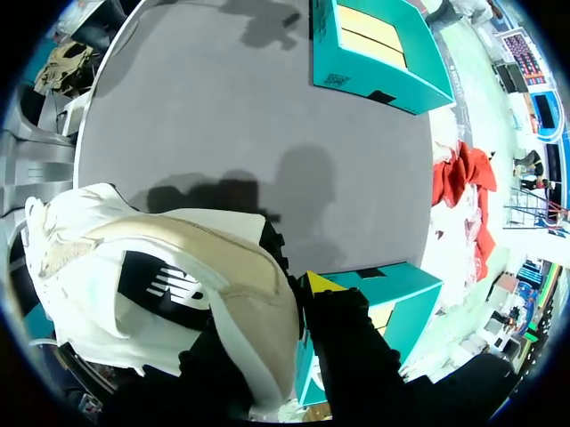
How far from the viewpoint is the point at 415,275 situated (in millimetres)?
335

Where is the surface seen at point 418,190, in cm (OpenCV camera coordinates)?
(33.9, -3.7, 40.4)

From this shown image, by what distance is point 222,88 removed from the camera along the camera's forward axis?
1.011ft

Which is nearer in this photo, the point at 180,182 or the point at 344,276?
the point at 180,182

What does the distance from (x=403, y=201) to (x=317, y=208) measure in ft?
0.738

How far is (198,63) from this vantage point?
0.950 ft

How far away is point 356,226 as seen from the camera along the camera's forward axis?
1.256 feet

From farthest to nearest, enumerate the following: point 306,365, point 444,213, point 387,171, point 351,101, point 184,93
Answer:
point 444,213 > point 387,171 > point 351,101 > point 184,93 > point 306,365

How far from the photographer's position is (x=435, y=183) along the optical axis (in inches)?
49.73

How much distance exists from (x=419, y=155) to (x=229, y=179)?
0.466 m

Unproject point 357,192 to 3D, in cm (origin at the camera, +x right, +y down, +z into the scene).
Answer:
(14.7, -2.6, 37.5)

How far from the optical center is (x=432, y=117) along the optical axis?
40.99 inches

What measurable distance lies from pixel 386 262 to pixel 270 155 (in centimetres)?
37.1

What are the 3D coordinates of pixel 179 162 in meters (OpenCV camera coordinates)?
(-0.206, -0.082, 0.313)

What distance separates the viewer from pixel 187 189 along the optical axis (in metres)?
0.322

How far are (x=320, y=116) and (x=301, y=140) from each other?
0.213 ft

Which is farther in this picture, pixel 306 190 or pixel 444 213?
pixel 444 213

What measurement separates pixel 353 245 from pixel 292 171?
0.206m

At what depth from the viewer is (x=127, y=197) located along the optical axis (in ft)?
0.981

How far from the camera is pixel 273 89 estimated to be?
0.324 meters

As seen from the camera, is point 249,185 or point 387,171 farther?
point 387,171

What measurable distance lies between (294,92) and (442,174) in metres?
1.695

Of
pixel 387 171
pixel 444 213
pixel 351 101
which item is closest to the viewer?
pixel 351 101
